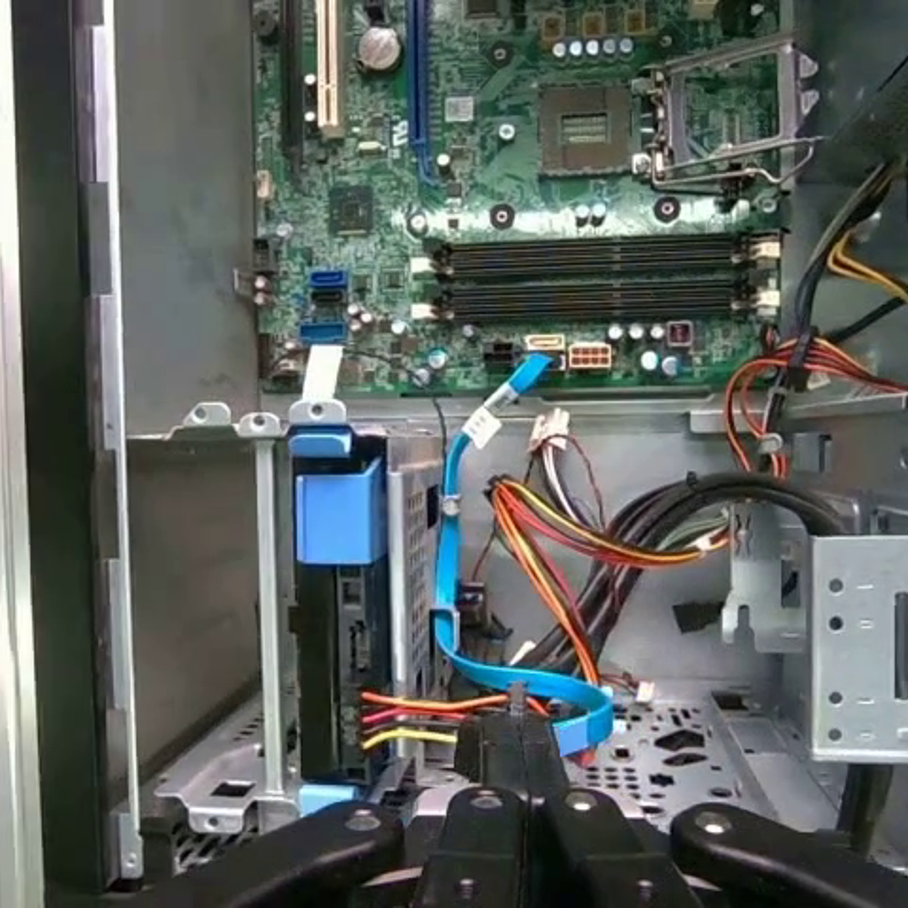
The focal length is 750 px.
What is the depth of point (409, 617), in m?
0.24
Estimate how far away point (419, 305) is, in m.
0.34
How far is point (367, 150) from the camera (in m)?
0.35
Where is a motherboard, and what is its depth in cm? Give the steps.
Pixel: (500, 180)
Endpoints: (258, 197), (782, 197)
Span in the image = 782 − 258 = 524 px
Physical span ≈ 24.4 cm
Depth = focal length × physical span ÷ span in the image = 750 × 24.4 ÷ 524 = 34.9 cm
